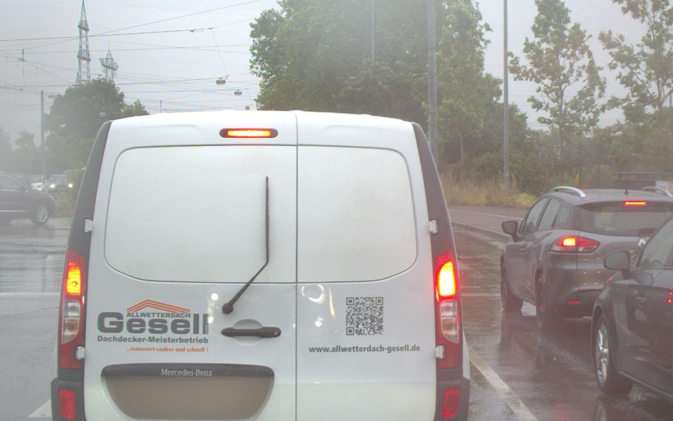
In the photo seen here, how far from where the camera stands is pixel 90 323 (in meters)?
5.82

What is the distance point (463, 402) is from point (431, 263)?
0.57m

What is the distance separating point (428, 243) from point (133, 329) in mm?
1225

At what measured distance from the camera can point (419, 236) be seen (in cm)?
584

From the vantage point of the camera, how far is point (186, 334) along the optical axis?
576 cm

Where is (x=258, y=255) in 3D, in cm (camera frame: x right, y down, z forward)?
(-31, 18, 577)

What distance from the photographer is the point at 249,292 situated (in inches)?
227

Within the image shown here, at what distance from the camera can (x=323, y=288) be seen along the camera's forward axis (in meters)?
5.77

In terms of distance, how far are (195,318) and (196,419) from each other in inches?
15.4

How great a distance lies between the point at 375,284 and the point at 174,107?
106 cm

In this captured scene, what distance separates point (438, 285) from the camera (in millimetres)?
5832

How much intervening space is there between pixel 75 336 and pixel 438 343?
1452mm

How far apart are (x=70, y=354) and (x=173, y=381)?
42 centimetres

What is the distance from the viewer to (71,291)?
5.82 metres

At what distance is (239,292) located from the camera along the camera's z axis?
5.77 meters

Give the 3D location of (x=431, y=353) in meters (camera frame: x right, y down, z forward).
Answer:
(0.38, 0.57, 5.82)

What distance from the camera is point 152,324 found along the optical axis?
5.78m

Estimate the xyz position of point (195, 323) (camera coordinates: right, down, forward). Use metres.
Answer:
(-0.56, 0.45, 5.77)
